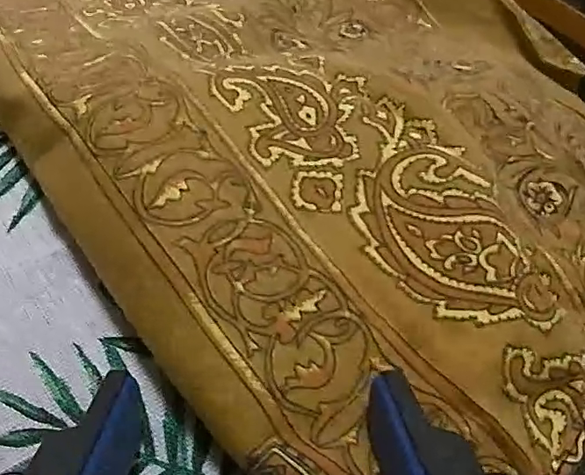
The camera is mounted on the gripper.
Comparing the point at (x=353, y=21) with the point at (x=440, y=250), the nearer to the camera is the point at (x=440, y=250).
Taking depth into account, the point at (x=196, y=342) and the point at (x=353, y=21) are 20cm apart.
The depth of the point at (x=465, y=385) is 12cm.
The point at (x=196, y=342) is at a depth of 13cm.
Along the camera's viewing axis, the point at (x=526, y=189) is 18cm out.
